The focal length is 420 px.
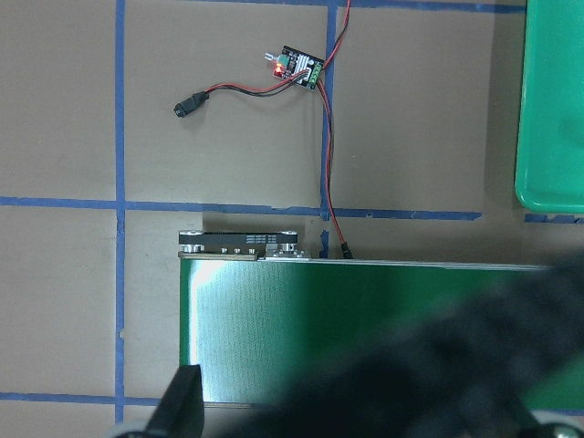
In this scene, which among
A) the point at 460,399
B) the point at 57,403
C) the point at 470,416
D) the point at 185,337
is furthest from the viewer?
the point at 57,403

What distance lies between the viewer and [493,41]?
0.48 meters

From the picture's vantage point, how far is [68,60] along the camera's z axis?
19.04 inches

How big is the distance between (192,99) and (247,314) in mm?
245

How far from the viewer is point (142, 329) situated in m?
0.51

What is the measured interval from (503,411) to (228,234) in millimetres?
349

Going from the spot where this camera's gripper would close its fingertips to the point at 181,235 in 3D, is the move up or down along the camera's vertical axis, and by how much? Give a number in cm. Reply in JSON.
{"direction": "up", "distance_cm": 4.2}

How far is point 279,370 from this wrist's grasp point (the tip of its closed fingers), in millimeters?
297

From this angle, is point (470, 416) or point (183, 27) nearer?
point (470, 416)

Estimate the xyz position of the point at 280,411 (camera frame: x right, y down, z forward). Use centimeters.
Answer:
(-0.6, 8.2, 18.0)

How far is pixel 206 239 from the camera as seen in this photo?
0.43 m

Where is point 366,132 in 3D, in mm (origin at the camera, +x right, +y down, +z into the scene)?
(84, -102, 492)

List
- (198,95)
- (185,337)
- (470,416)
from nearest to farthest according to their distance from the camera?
(470,416), (185,337), (198,95)

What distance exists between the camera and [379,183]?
49.7 cm

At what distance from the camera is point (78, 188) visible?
1.625 feet

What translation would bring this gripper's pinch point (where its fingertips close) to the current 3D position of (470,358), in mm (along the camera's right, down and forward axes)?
(67, 5, 31)

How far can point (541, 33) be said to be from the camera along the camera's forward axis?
1.579 feet

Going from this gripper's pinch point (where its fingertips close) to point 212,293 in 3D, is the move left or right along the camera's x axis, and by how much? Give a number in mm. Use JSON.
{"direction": "left", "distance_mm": 97}

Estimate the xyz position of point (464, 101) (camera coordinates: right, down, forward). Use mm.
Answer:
(196, -138, 490)

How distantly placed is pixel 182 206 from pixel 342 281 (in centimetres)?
20.7

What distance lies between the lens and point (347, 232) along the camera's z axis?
0.50 meters

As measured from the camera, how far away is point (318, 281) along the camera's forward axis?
1.418 feet

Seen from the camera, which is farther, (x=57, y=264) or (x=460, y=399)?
(x=57, y=264)

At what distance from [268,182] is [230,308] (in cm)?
15.3

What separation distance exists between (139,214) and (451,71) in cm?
39.9

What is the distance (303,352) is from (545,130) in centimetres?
37.5

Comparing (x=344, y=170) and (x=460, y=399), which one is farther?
(x=344, y=170)
